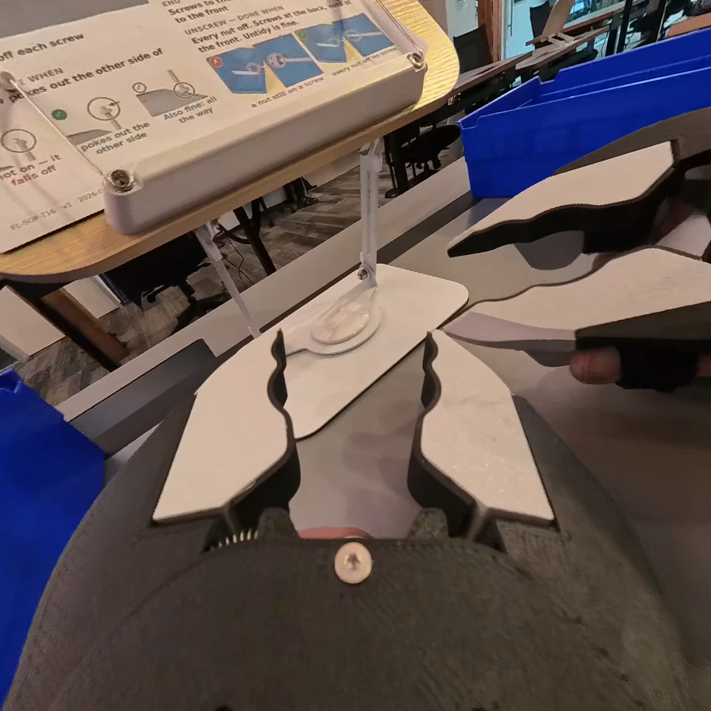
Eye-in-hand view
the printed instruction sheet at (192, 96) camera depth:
6.7 inches
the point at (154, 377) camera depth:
14.3 inches
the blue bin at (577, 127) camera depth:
12.4 inches
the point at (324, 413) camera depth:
9.2 inches
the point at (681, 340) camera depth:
3.8 inches
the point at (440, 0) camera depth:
190.7 inches
